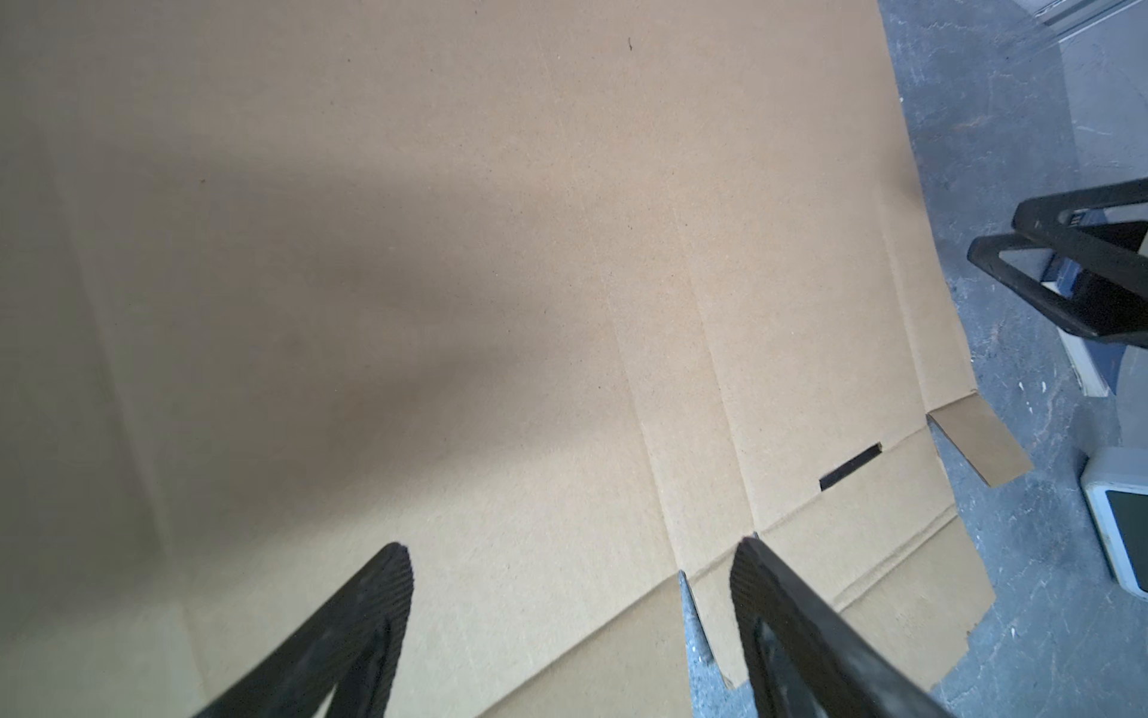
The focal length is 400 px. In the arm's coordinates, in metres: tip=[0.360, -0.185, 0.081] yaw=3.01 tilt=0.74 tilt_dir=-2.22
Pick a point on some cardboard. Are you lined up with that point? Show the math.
Cardboard: pixel (488, 282)
Going straight down, the gripper lands at: (497, 509)
Gap right in the picture ≈ -0.006 m
Gap up in the picture ≈ 0.083 m
Picture right, in the arm's axes = (cos(yaw), sin(yaw)) = (cos(3.01), sin(3.01)) = (-0.991, 0.131)
Picture up, in the arm's axes = (-sin(yaw), cos(yaw)) = (-0.131, -0.991)
Move = gap right * picture right + gap up * picture up = -0.006 * (-0.991, 0.131) + 0.083 * (-0.131, -0.991) = (-0.005, -0.083) m
Goal = tip + move = (0.360, -0.185) + (-0.005, -0.083) = (0.355, -0.268) m
Distance to move = sqrt((-0.005)^2 + (-0.083)^2) = 0.083 m
Lined up (within 0.02 m)? 0.083 >= 0.02, so no
